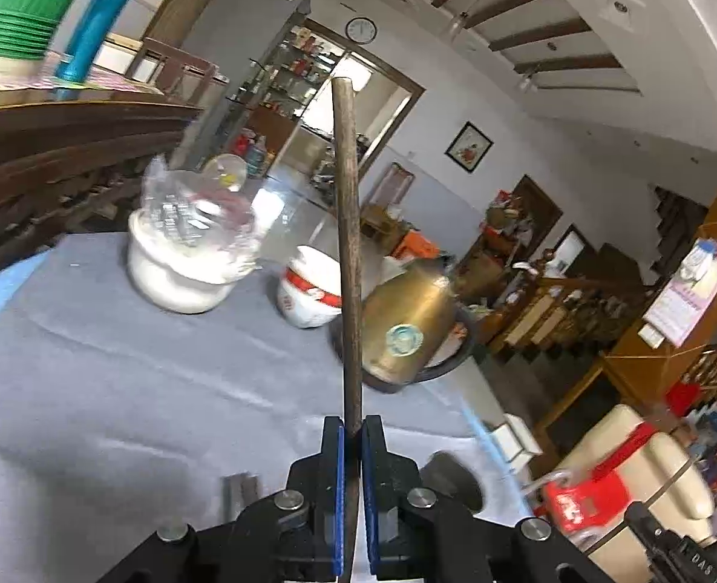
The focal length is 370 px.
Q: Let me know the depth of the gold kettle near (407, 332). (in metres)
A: 0.57
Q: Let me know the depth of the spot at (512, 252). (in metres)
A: 5.17
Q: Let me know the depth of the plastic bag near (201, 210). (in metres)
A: 0.40
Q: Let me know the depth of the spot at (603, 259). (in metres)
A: 5.13
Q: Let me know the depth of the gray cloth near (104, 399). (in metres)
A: 0.28
